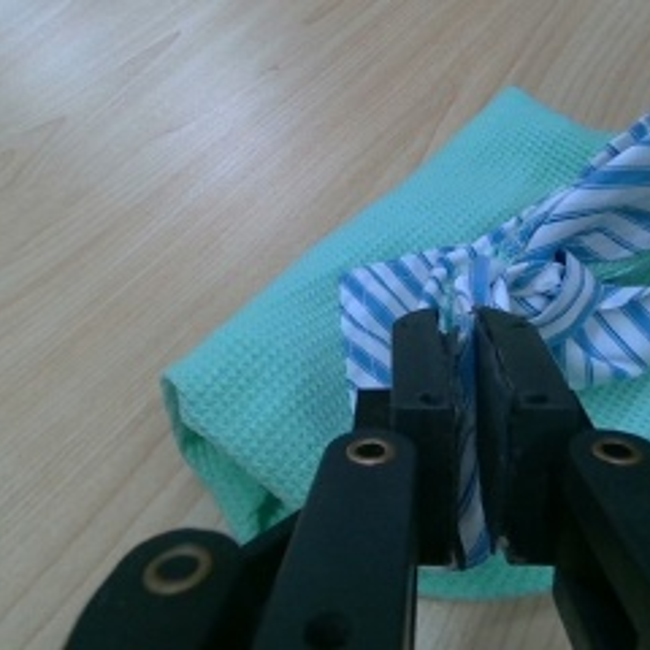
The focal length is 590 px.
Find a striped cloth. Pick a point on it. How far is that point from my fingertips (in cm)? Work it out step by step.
Where the fingertips would meet: at (448, 364), depth ≈ 11.4 cm
Striped cloth: at (599, 226), depth ≈ 14.3 cm
Forward = object depth − fingertip depth = 14.3 − 11.4 = 2.9 cm
Right of the fingertips ≈ 3.9 cm
Down from the fingertips ≈ -3.2 cm
Straight-line distance = √(forward² + right² + down²) = √(2.9² + 3.9² + (-3.2)²) = 5.8 cm
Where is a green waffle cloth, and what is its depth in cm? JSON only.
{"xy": [255, 388], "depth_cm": 14.7}
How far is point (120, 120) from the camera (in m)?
0.25
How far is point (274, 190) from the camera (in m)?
0.22
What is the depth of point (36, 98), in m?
0.27
